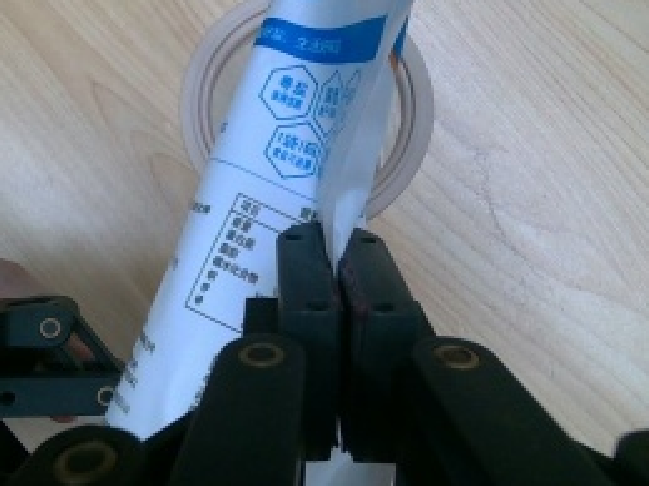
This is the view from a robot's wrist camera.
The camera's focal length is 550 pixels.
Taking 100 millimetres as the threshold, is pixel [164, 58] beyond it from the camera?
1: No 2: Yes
2
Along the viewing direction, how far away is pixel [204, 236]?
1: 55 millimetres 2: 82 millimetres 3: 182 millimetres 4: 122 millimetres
4
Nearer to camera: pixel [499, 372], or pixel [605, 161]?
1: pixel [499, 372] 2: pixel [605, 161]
1
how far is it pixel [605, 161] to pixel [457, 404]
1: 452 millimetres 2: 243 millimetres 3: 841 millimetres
2
